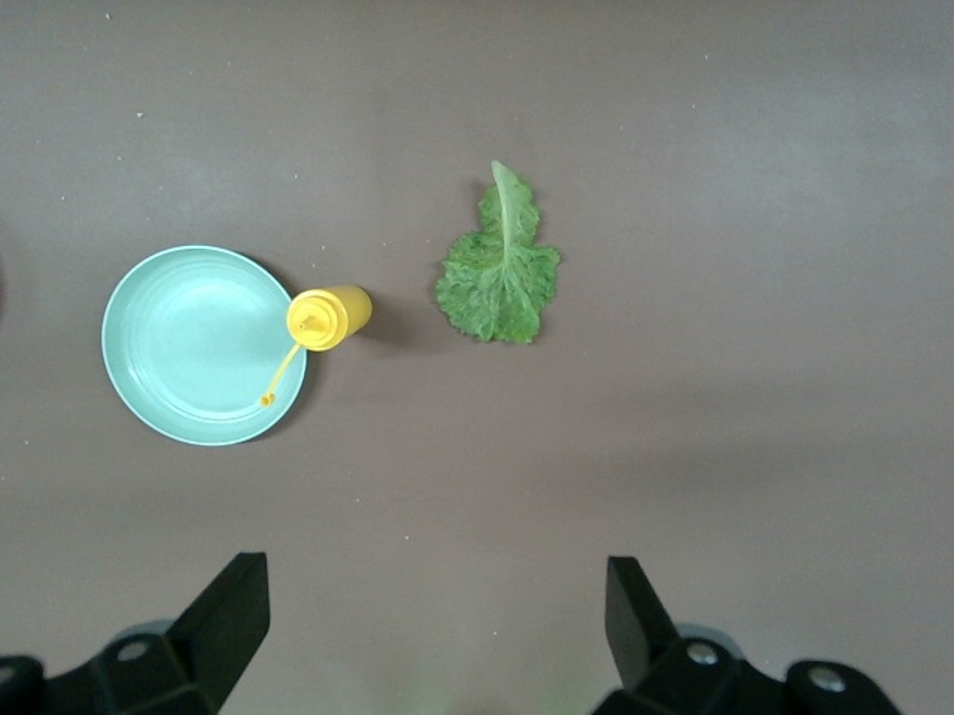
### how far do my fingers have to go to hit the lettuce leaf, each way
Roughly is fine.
right 0.03 metres, up 0.09 metres and forward 0.42 metres

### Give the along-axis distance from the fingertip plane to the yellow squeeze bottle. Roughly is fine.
0.28 metres

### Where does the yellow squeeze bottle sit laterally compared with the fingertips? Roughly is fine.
left 0.10 metres

